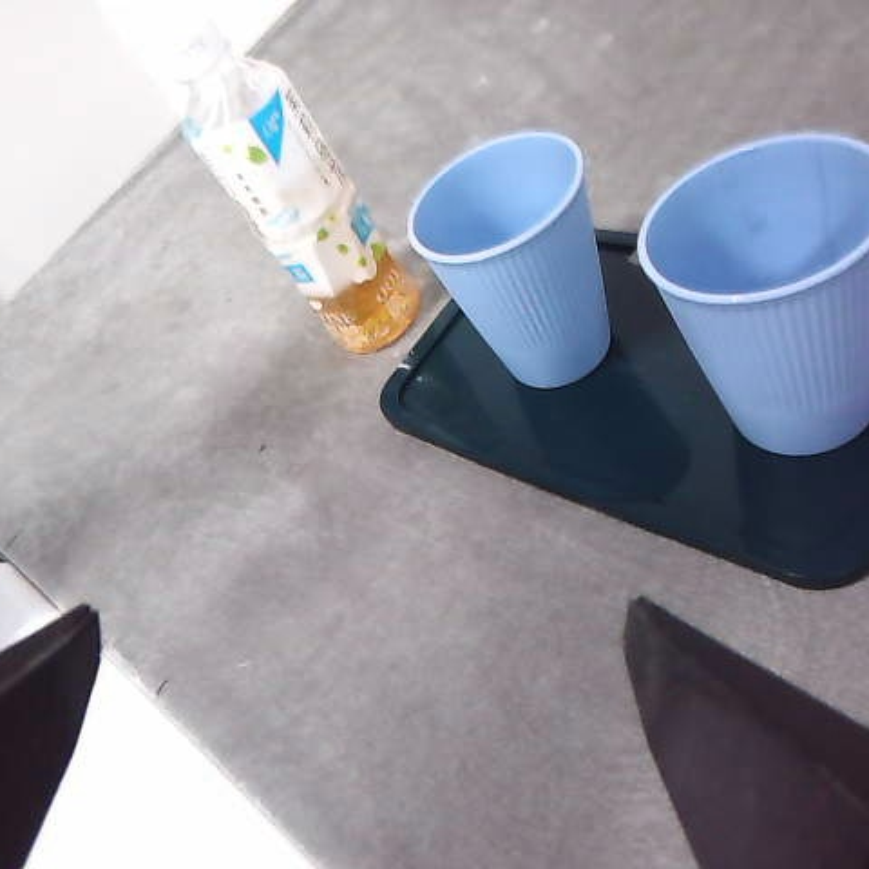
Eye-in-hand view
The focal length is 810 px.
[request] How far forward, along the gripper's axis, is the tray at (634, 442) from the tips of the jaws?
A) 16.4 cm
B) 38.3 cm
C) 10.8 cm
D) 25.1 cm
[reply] D)
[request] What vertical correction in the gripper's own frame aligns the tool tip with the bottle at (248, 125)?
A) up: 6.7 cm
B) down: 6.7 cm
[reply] A)
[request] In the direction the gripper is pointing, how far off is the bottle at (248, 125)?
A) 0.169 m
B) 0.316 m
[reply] B)
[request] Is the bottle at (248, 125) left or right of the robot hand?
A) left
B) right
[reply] A)
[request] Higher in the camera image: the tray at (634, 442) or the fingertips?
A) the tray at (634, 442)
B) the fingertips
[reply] A)
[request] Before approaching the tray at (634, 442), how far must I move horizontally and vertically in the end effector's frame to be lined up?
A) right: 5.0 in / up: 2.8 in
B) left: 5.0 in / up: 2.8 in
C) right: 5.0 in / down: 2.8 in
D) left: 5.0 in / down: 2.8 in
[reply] C)
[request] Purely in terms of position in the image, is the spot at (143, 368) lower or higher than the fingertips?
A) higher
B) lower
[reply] A)
